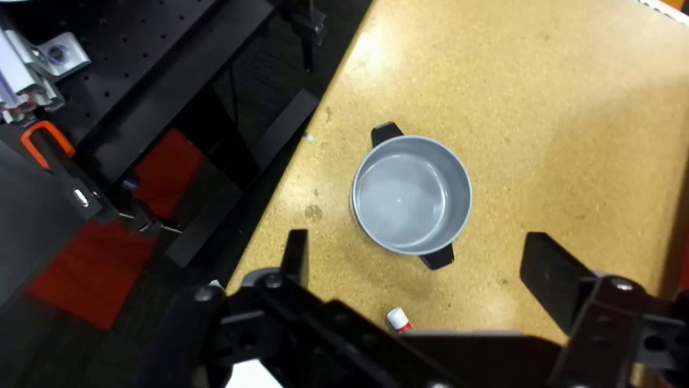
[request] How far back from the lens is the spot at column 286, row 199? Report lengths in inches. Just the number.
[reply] 17.9
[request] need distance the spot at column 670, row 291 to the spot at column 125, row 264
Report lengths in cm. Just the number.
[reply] 116.3
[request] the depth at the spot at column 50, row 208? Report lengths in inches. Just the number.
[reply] 13.9
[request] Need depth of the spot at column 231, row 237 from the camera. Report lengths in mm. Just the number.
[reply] 1138
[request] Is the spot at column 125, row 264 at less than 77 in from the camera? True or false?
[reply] True
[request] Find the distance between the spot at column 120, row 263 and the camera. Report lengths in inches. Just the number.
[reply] 42.4
